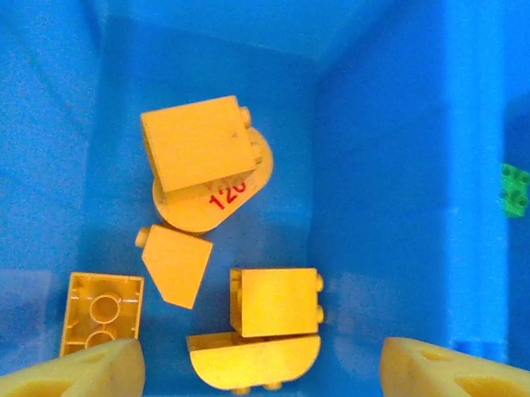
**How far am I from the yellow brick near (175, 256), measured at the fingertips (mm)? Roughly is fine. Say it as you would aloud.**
eighty-five millimetres

